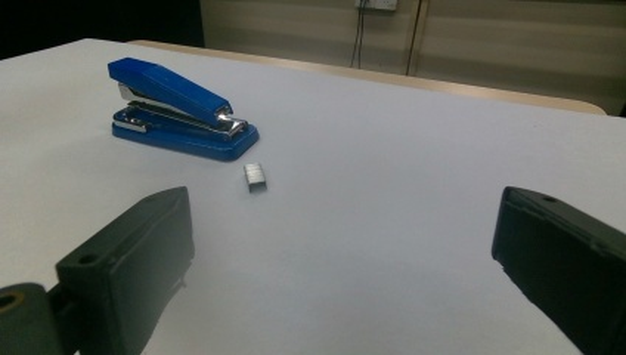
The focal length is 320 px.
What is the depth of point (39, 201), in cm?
21.8
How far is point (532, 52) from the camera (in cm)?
125.5
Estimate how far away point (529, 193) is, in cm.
8.1
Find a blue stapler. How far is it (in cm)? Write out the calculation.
Location: (174, 117)
Edges: (125, 97), (254, 127)
Apparent size = √((254 − 125)² + (127 − 97)²) = 132 px
Real size ≈ 12.3 cm
Distance from the camera = focal length × real size / apparent size = 320 × 12.3 / 132 = 29.8 cm
